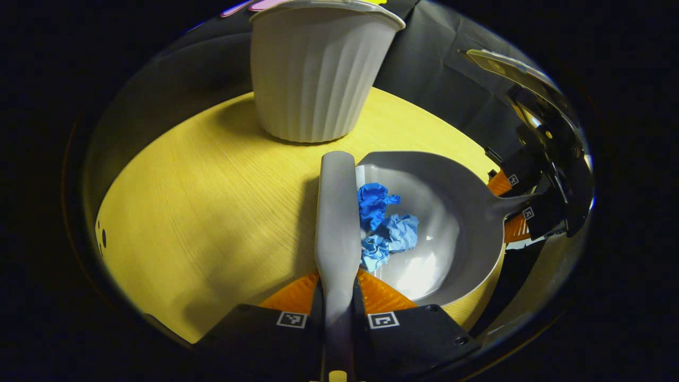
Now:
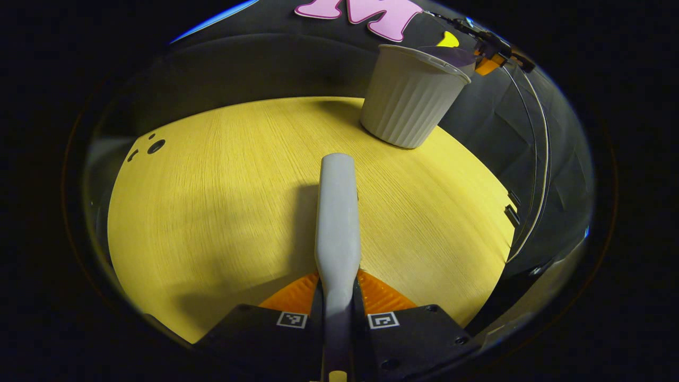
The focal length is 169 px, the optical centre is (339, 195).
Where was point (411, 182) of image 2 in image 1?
hidden
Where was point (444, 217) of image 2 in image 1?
hidden
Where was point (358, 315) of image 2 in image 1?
on the gripper
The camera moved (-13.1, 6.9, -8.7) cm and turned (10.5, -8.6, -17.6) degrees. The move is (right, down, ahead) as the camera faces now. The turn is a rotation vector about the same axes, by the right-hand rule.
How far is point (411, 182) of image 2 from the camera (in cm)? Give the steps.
Same point in image 1: hidden, so can't triangulate
Estimated depth: about 29.6 cm
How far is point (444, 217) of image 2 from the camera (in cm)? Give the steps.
Same point in image 1: hidden, so can't triangulate
Estimated depth: about 26.1 cm
